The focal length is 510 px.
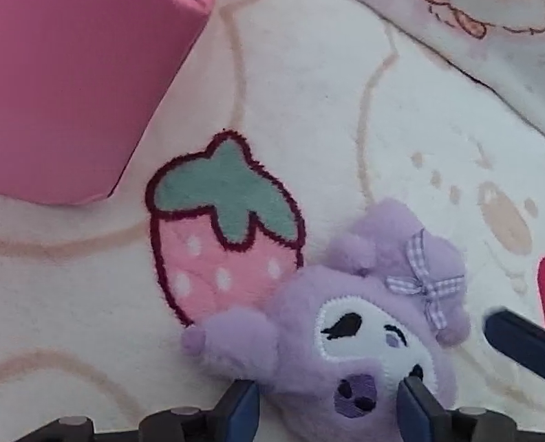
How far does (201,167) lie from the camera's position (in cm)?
18.5

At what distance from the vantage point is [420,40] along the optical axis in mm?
275

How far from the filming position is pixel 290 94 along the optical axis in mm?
216

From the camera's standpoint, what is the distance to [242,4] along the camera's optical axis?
22.2 cm

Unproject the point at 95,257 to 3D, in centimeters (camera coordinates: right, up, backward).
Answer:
(-5.6, -1.1, -15.5)

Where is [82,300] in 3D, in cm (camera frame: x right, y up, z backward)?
(-5.8, -2.3, -14.8)

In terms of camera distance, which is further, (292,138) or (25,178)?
(292,138)

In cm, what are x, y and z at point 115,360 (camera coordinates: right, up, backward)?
(-4.8, -4.1, -14.5)

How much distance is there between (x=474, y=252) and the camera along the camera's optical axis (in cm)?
23.5

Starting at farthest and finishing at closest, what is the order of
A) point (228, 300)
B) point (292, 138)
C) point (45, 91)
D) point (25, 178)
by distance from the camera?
point (292, 138)
point (228, 300)
point (25, 178)
point (45, 91)

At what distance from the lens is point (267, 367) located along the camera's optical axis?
0.447 ft

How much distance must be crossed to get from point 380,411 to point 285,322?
37 millimetres

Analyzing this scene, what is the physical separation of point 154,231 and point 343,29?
0.486 ft

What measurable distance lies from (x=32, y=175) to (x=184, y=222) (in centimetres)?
5.7

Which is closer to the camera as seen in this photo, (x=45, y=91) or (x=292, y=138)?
(x=45, y=91)

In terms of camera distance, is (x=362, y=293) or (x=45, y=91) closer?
(x=45, y=91)

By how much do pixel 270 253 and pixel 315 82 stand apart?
0.087m

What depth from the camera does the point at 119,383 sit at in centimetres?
14.3

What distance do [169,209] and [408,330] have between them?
8.8 cm

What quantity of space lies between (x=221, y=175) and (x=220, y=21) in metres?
0.076

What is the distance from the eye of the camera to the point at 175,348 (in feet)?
0.509

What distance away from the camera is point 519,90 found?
0.954 feet

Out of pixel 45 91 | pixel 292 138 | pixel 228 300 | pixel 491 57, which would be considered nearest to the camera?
pixel 45 91
